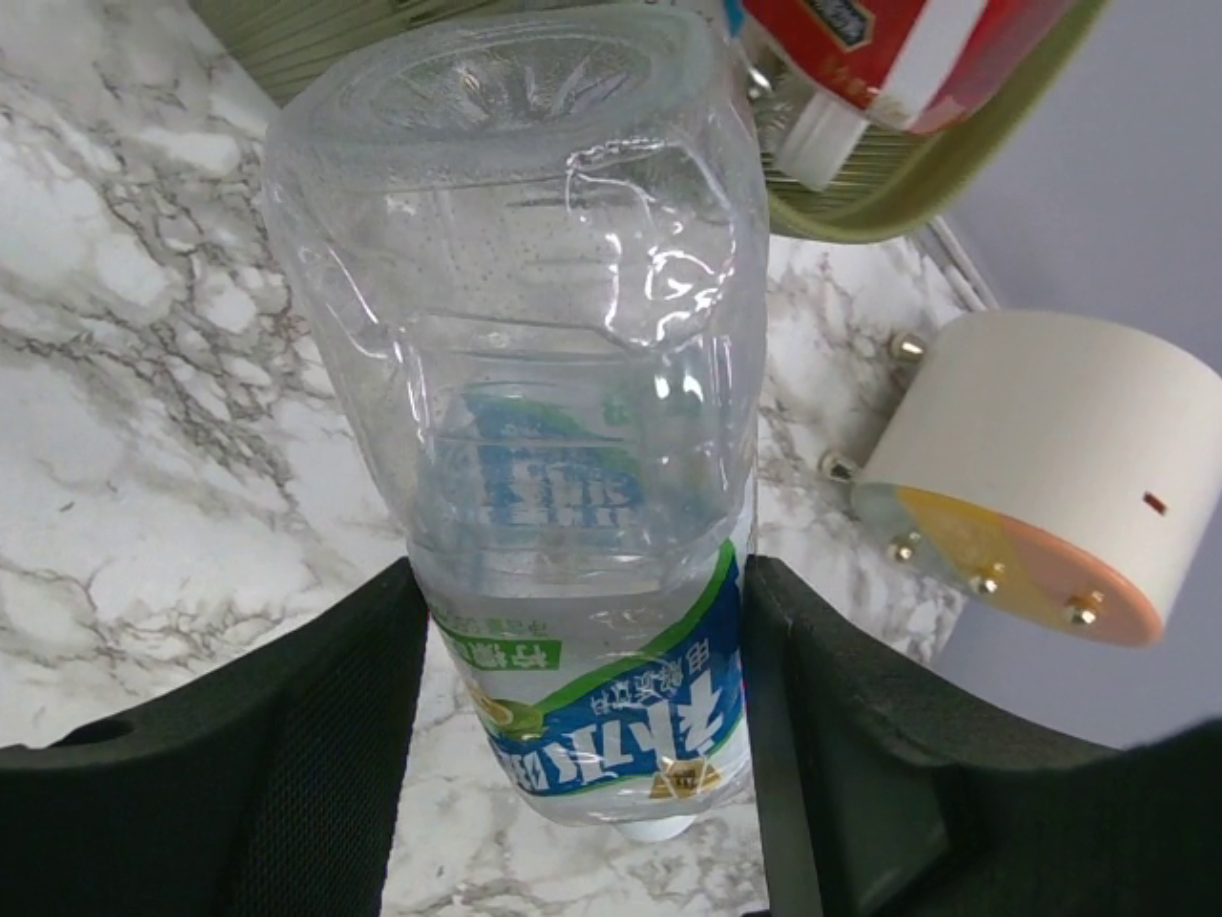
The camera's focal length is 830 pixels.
**Question:** is the blue-capped bottle left or right of the white cap at [821, 138] in this picture?
**Answer:** left

**Question:** Depth from the camera, the blue-capped bottle as reference: is the white cap at [821, 138] closer or farther?
**Answer:** farther

**Question:** Robot gripper fingers open to 1 inch: is the white cap at [821, 138] too wide to fit between them?
**Answer:** No

